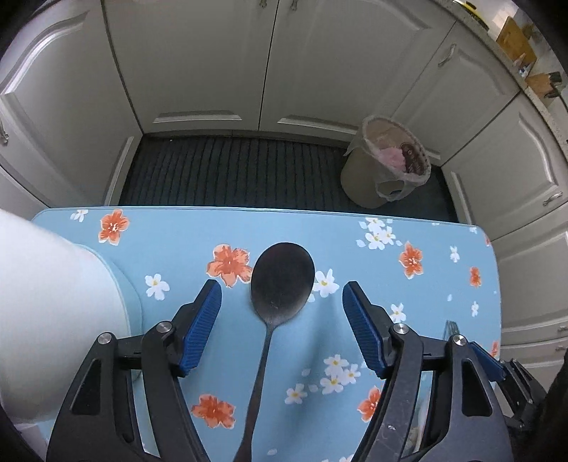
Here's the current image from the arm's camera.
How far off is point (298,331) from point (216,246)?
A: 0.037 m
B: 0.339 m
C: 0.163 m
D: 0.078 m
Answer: D
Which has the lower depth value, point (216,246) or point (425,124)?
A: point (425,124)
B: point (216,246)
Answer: B
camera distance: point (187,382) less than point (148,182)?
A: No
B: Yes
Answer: B
